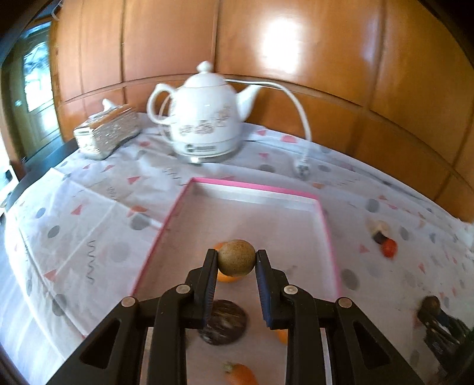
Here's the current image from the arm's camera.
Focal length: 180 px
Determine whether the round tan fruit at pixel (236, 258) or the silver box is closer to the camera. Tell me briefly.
The round tan fruit is the nearer one.

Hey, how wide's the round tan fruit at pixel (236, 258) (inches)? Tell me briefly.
About 1.0 in, judging by the image.

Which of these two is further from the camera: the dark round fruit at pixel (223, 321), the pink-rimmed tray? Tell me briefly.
The pink-rimmed tray is further.

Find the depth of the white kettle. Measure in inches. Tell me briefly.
That's 11.4 in.

